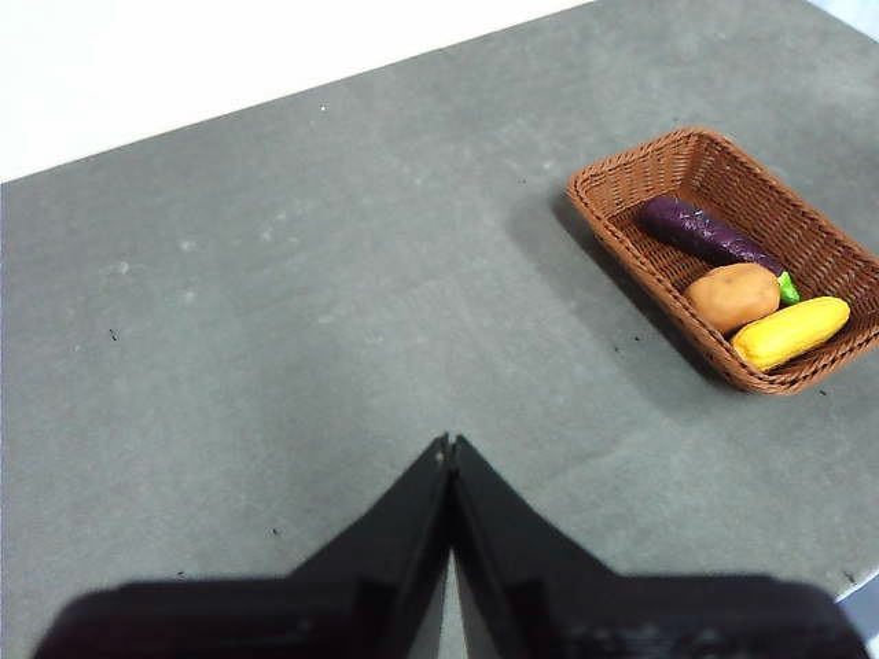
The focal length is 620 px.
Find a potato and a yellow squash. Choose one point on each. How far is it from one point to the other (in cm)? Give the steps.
Potato: pixel (731, 294), depth ≈ 54.7 cm
Yellow squash: pixel (790, 331), depth ≈ 52.5 cm
Offset across the image ≈ 5.1 cm
Depth offset = 54.7 - 52.5 = 2.2 cm
Distance = sqrt(offset across the image^2 + depth offset^2) = sqrt(5.1^2 + 2.2^2) = 5.6 cm
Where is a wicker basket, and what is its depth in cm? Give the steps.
Position in the image: (618, 170)
Edges: (644, 143), (841, 364)
Size in pixels = sqrt((841 - 644)^2 + (364 - 143)^2) = 296 px
True size ≈ 28.5 cm
Depth = focal length * true size / size in pixels = 620 * 28.5 / 296 = 59.7 cm
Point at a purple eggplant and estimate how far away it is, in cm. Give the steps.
Position in the image: (701, 231)
Edges: (644, 205), (791, 282)
Size in pixels = sqrt((791 - 644)^2 + (282 - 205)^2) = 166 px
True size ≈ 15.6 cm
Depth = focal length * true size / size in pixels = 620 * 15.6 / 166 = 58.3 cm
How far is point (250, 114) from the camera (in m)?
0.78
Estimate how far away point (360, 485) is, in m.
0.51
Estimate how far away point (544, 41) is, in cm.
87.6
